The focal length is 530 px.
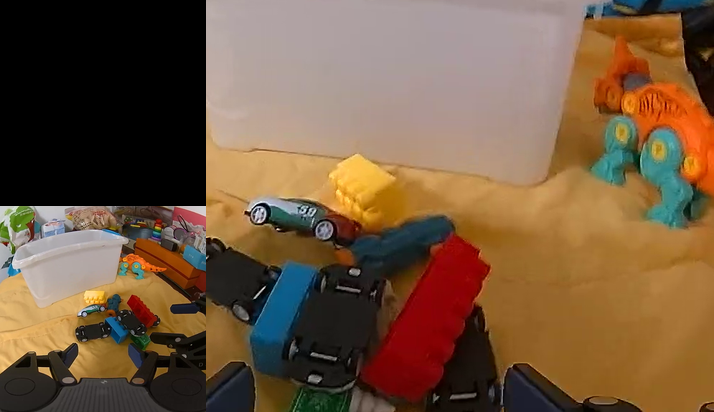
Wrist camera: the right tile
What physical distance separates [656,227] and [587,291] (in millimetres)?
61

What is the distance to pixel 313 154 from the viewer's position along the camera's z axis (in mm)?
341

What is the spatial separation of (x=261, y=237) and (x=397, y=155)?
0.335ft

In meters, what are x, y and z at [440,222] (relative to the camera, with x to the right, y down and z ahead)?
(-0.009, 0.008, 0.269)

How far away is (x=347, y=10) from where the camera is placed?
0.272 m

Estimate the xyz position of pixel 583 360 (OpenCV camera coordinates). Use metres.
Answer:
(0.055, 0.065, 0.221)

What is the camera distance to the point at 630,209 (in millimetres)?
320

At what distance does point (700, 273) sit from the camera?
0.848 feet

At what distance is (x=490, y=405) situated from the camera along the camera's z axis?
7.40 inches

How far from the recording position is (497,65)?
28.7 cm

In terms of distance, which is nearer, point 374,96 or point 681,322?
point 681,322

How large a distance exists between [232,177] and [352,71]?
0.102m

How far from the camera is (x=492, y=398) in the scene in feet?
0.622

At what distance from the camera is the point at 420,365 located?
0.175 meters

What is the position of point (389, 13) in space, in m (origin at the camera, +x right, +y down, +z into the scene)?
(-0.034, -0.103, 0.271)

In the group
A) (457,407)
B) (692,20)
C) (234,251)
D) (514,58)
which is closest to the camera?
(457,407)

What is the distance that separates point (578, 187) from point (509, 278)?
9.9cm

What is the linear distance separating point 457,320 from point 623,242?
12.1 cm

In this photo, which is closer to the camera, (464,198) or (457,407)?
(457,407)

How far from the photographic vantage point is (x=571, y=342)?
9.05 inches

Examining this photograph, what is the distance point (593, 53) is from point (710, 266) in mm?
272

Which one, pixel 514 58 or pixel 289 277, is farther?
pixel 514 58

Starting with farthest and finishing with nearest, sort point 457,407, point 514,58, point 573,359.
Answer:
point 514,58 > point 573,359 > point 457,407
